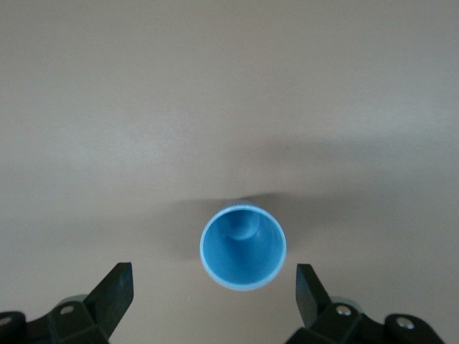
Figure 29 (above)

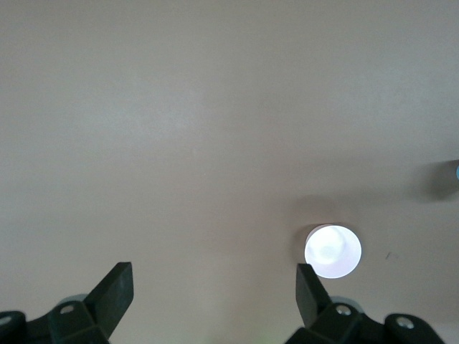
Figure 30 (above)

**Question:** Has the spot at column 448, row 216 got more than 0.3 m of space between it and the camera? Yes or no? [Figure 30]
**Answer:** yes

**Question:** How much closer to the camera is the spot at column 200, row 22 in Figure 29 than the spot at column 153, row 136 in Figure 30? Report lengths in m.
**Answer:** 0.271 m

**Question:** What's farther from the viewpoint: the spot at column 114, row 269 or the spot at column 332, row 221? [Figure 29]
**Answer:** the spot at column 332, row 221

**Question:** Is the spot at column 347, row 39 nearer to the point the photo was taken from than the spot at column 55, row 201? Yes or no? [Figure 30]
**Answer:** yes

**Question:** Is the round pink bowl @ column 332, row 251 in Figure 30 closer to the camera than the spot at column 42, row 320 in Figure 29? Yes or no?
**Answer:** no

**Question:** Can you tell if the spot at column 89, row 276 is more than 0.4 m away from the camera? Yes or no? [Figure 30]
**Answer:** yes

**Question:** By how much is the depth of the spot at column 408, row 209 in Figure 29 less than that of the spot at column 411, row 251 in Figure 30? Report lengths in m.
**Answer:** 0.258 m

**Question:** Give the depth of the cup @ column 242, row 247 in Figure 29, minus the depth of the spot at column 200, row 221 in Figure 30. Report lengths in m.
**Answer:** -0.281 m

